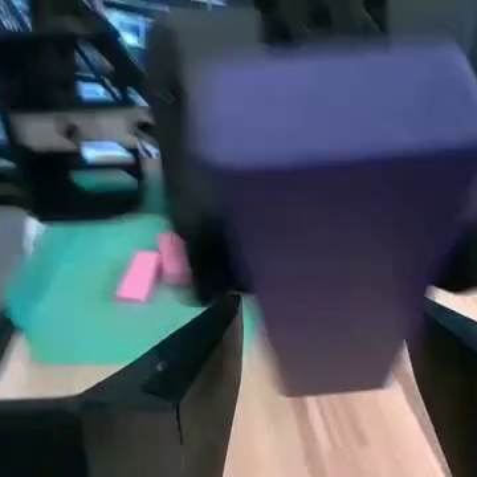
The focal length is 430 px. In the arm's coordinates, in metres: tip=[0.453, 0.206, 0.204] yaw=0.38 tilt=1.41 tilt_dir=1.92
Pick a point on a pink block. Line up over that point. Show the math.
Pink block: at (141, 277)
Spot straight below the gripper: below the image
Offset right in the image ~ -0.133 m
Offset up in the image ~ 0.258 m
Image right, in the arm's axes = (cos(yaw), sin(yaw)) = (cos(0.38), sin(0.38)) = (0.929, 0.371)
Image up, in the arm's axes = (-sin(yaw), cos(yaw)) = (-0.371, 0.929)
Move = offset right * image right + offset up * image up = -0.133 * (0.929, 0.371) + 0.258 * (-0.371, 0.929) = (-0.219, 0.190) m
New position = tip + move = (0.453, 0.206) + (-0.219, 0.190) = (0.234, 0.396) m
Length of the move = sqrt((-0.219)**2 + 0.190**2) = 0.290 m
Lined up to begin with (within 0.02 m)? 0.290 >= 0.02, so no
